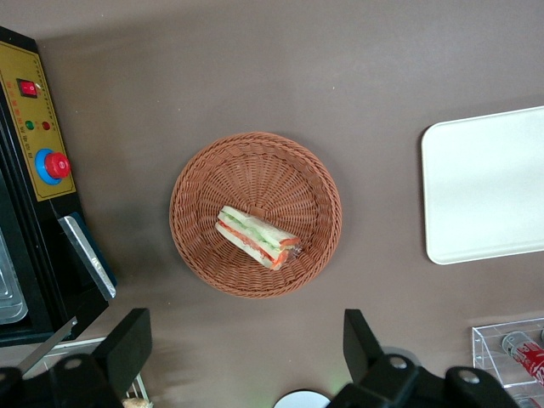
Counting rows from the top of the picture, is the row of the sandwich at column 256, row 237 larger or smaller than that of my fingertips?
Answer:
smaller
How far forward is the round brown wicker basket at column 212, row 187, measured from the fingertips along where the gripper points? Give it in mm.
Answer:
about 433 millimeters
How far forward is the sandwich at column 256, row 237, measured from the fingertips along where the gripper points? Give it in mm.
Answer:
about 357 millimeters
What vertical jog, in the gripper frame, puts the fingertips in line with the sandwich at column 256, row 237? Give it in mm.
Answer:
53 millimeters down
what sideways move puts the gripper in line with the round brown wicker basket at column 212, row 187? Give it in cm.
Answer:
9.4 centimeters to the left
